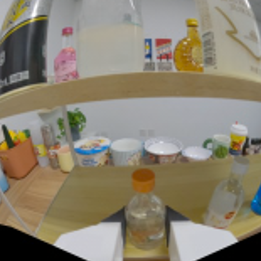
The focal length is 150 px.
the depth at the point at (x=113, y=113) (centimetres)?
The estimated depth of the point at (x=113, y=113) from the camera is 194.4cm.

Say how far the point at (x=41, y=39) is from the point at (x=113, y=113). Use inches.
The estimated distance from the point at (x=113, y=113) to the point at (x=41, y=39) is 73.7in.

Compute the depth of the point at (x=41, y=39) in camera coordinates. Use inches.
The range from the camera to the point at (x=41, y=39) is 3.3in.

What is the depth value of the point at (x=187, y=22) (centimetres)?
The distance between the lens and the point at (x=187, y=22) is 15.4cm.

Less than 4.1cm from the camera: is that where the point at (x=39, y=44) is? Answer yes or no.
No

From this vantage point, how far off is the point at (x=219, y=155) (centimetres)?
The distance from the camera to the point at (x=219, y=155) is 53.3cm.

